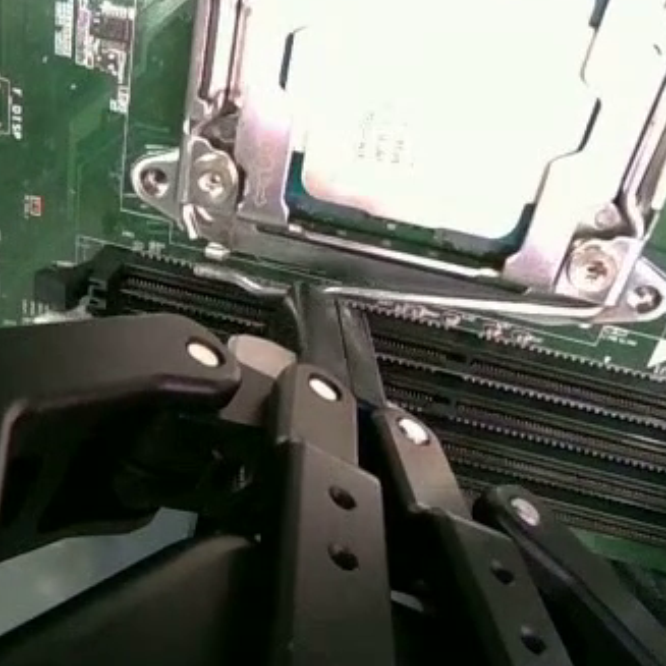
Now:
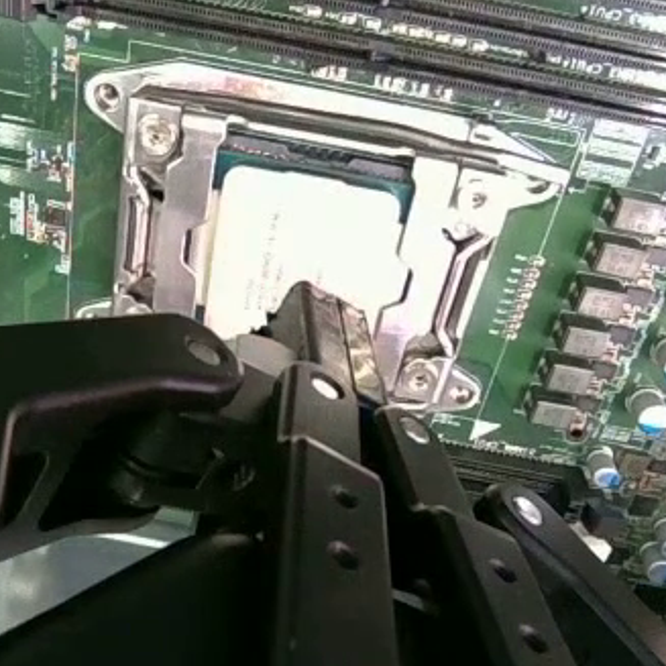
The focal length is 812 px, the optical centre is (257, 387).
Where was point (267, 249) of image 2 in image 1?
[396, 64]
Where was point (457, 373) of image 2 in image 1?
[641, 267]
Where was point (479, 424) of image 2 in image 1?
[664, 345]
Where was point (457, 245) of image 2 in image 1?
out of view
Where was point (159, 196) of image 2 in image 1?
out of view
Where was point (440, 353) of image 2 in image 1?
[627, 231]
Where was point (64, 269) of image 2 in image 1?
[120, 106]
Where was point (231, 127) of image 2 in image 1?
out of view
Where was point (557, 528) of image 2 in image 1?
on the gripper
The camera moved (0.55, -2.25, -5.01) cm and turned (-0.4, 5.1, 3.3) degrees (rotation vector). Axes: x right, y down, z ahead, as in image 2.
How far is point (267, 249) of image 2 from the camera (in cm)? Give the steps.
Match in image 1: (396, 64)
Lens distortion: small
Without the rotation = (396, 64) rotated by (0.4, -5.1, -3.3) degrees = (304, 55)
Parallax in y = 55 − 249 = -194 px
Pixels from centre = 55 − 387 = -332 px
Depth = (focal length × move down − pixels from centre × move ahead) / parallax = (812 × (-2.25) − (-332) × (-5.01)) / (-194) = (-1827 − 1663.32) / (-194) = -3490.32 / (-194) = 18.0 cm
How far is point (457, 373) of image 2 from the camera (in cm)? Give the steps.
Match in image 1: (641, 267)
Lens distortion: small
Without the rotation = (641, 267) rotated by (0.4, -5.1, -3.3) degrees = (549, 247)
Parallax in y = 247 − 373 = -126 px
Pixels from centre = 247 − 387 = -140 px
Depth = (focal length × move down − pixels from centre × move ahead) / parallax = (812 × (-2.25) − (-140) × (-5.01)) / (-126) = (-1827 − 701.4) / (-126) = -2528.4 / (-126) = 20.1 cm
